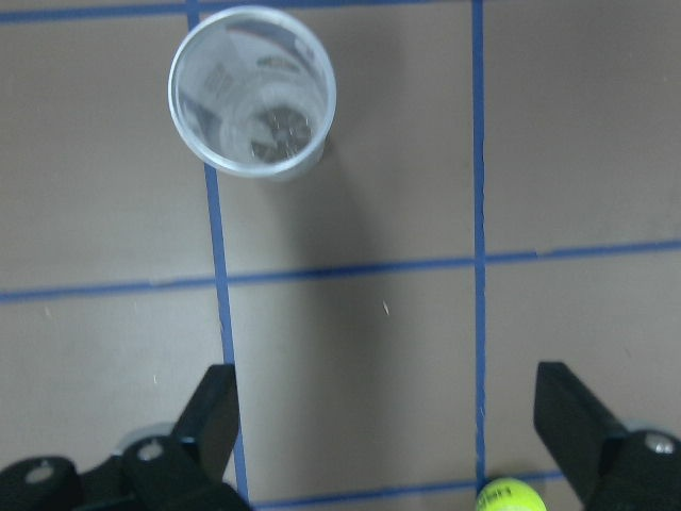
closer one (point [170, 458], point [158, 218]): point [170, 458]
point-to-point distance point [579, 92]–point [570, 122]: 28mm
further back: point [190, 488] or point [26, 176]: point [26, 176]
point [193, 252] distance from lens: 444mm
